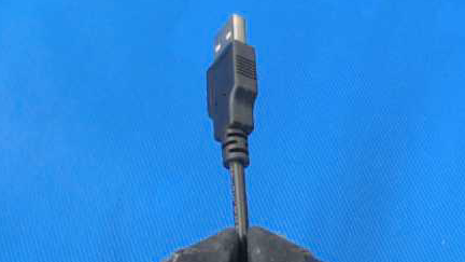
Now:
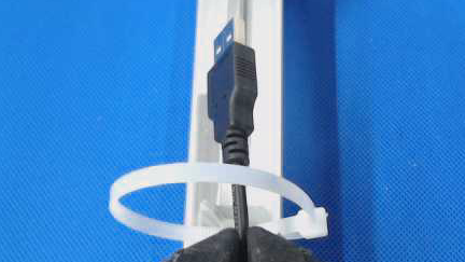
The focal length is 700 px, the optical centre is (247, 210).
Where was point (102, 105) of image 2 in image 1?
[448, 228]
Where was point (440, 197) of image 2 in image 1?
out of view
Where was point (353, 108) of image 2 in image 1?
out of view
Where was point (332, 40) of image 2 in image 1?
out of view
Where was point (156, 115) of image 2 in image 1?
out of view
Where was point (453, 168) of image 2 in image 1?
out of view
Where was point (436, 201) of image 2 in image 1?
out of view
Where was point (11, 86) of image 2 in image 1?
[362, 184]
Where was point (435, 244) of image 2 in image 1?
out of view
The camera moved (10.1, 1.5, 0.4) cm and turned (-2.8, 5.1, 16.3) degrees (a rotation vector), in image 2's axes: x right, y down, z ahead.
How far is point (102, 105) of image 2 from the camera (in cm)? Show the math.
Match in image 1: (448, 228)
Lens distortion: small
With the camera's turn undone = (448, 228) rotated by (2.8, -5.1, -16.3) degrees = (375, 147)
Shift in x = 375 - 102 = 273 px
Pixels from centre = 375 - 247 = 128 px
Depth = (focal length · move right - pixels from centre · move ahead) / shift = (700 · 10.1 - 128 · 0.4) / 273 = (7070 - 51.2) / 273 = 7018.8 / 273 = 25.7 cm
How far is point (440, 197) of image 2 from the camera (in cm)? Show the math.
Match in image 1: out of view, so can't triangulate
Estimated depth ≈ 24.6 cm
